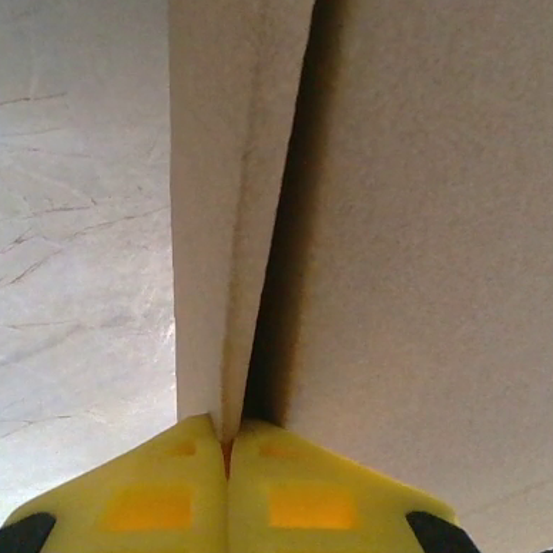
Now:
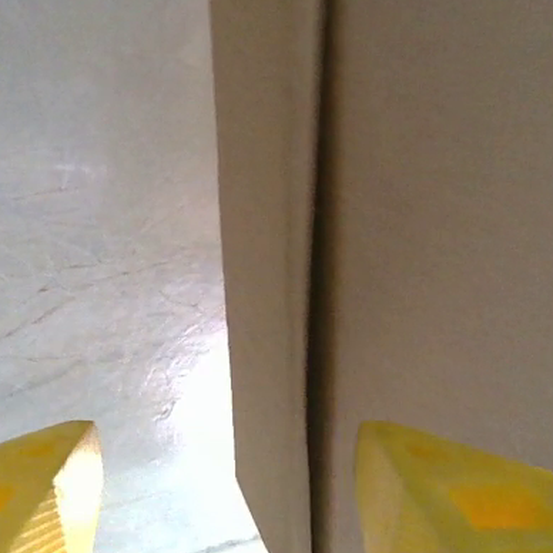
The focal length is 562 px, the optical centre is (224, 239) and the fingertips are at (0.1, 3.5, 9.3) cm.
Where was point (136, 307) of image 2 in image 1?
[145, 259]
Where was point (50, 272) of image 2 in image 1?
[26, 218]
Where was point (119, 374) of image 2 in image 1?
[128, 339]
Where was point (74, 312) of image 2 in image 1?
[65, 268]
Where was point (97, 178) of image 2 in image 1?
[80, 86]
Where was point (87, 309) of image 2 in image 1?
[82, 264]
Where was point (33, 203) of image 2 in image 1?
out of view
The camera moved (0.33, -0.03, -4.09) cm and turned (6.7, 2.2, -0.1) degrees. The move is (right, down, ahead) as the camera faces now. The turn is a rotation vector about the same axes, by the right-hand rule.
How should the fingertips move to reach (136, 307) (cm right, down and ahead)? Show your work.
In image 1: (145, 259)
Lens distortion: small
With the camera's turn undone = (145, 259) rotated by (-6.7, -2.2, 0.1) degrees = (122, 326)
Disparity in y = 326 − 307 = 19 px
Pixels from centre = 326 − 239 = 87 px
Depth = (focal length × move down − pixels from centre × move ahead) / disparity = (562 × (-0.03) − 87 × (-4.09)) / 19 = (-16.86 − (-355.83)) / 19 = 338.97 / 19 = 17.8 cm
Right of the camera = (x − centre x) × depth / focal length = (136 − 224) × 17.8 / 562 = -2.8 cm
Down from the camera = (y − centre y) × depth / focal length = (307 − 239) × 17.8 / 562 = 2.2 cm
Offset = (right, down, depth) − fingertips = (-2.8, 2.2, 17.8) − (0.1, 3.5, 9.3) = (-2.9, -1.3, 8.5) cm
If I closed now, would that point be between the fingertips? no
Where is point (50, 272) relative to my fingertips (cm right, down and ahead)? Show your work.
In image 1: (26, 218)
Lens distortion: small
With the camera's turn undone = (26, 218) rotated by (-6.7, -2.2, 0.1) degrees = (1, 284)
Disparity in x = 1 − 50 = -49 px
Pixels from centre = 1 − 224 = -223 px
Depth = (focal length × move right − pixels from centre × move ahead) / disparity = (562 × 0.33 − (-223) × (-4.09)) / (-49) = (185.46 − 912.07) / (-49) = -726.61 / (-49) = 14.8 cm
Right of the camera = (x − centre x) × depth / focal length = (50 − 224) × 14.8 / 562 = -4.6 cm
Down from the camera = (y − centre y) × depth / focal length = (272 − 239) × 14.8 / 562 = 0.9 cm
Offset = (right, down, depth) − fingertips = (-4.6, 0.9, 14.8) − (0.1, 3.5, 9.3) = (-4.7, -2.6, 5.5) cm
If I closed now, would that point be between the fingertips? no
